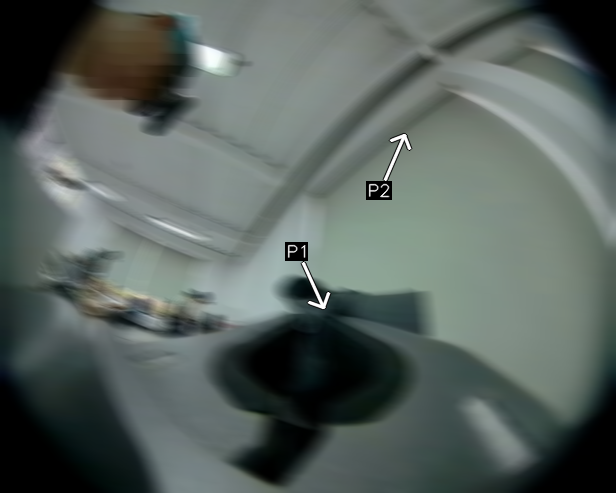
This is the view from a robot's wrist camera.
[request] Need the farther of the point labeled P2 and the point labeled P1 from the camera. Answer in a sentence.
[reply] As for the point labeled P2 and the point labeled P1, the farther away is the point labeled P2.
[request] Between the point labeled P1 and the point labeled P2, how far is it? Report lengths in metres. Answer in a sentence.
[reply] The vector from the point labeled P2 to the point labeled P1 has a length of 1.3 metres.
